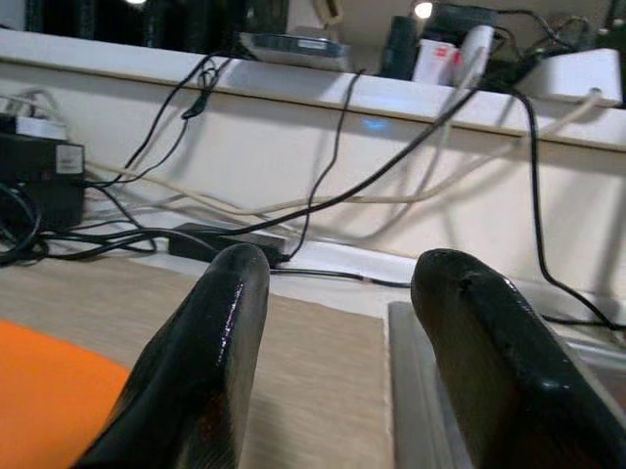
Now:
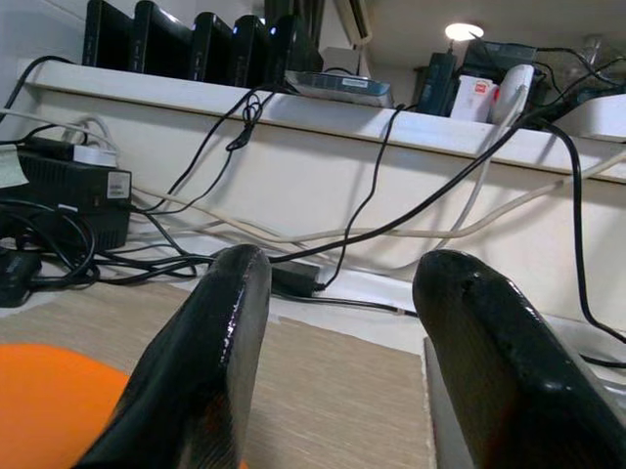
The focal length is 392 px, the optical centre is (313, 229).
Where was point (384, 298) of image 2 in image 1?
[350, 267]
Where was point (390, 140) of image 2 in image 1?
[351, 106]
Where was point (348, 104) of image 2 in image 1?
[307, 68]
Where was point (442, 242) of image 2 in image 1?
[406, 207]
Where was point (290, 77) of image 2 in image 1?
[246, 40]
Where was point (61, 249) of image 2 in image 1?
[6, 226]
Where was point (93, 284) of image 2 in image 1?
[41, 260]
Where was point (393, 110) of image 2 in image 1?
[353, 75]
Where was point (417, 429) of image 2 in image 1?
[375, 386]
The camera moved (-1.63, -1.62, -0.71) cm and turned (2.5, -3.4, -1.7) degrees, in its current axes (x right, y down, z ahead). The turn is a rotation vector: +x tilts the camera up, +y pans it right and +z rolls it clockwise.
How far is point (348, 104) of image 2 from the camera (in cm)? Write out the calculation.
In image 1: (307, 68)
Lens distortion: small
Corrected for the turn = (307, 68) rotated by (-2.5, 3.4, 1.7) degrees = (335, 88)
Shift in y = 88 - 104 = -16 px
Pixels from centre = 88 - 229 = -141 px
Depth = (focal length × move down - pixels from centre × move ahead) / shift = (392 × (-1.62) - (-141) × (-0.71)) / (-16) = (-635.04 - 100.11) / (-16) = -735.15 / (-16) = 45.9 cm
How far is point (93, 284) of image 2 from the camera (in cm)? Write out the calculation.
In image 1: (41, 260)
Lens distortion: small
Corrected for the turn = (41, 260) rotated by (-2.5, 3.4, 1.7) degrees = (72, 268)
Shift in x = 72 - 93 = -21 px
Pixels from centre = 72 - 313 = -241 px
Depth = (focal length × move right - pixels from centre × move ahead) / shift = (392 × (-1.63) - (-241) × (-0.71)) / (-21) = (-638.96 - 171.11) / (-21) = -810.07 / (-21) = 38.6 cm
